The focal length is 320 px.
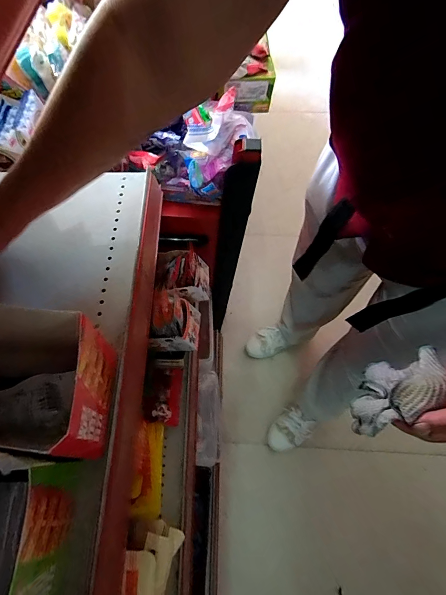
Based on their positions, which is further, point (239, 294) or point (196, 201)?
point (239, 294)

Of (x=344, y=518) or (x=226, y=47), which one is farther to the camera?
(x=344, y=518)

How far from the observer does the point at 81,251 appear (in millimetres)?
369

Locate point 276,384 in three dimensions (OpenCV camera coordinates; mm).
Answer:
(173, 289, 1102)

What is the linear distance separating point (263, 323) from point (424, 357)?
32.56 inches

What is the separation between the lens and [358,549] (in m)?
1.141

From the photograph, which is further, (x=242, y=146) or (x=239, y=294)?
(x=239, y=294)

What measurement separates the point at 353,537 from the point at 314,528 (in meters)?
0.128

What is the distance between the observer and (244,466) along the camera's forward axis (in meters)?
1.513

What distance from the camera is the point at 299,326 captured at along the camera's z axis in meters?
1.050

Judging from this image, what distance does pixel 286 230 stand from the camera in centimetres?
131.9

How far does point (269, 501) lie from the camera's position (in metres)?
1.356

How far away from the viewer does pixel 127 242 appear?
386 millimetres

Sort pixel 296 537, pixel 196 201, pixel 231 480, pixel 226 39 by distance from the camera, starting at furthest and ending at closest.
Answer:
pixel 231 480, pixel 296 537, pixel 196 201, pixel 226 39

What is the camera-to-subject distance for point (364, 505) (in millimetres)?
1302

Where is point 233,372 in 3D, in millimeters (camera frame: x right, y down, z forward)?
(31, 254, 1106)

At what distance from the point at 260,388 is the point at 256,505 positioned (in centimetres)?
61.5

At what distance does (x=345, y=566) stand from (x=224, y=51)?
1.401 meters

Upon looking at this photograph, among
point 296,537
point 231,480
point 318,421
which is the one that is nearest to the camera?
point 318,421

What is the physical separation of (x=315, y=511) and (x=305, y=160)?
151.6 centimetres

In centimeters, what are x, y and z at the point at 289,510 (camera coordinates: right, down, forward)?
(24.9, 82.3, 130.0)

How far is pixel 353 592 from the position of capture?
3.251 feet

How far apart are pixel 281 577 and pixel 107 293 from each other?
120.7cm
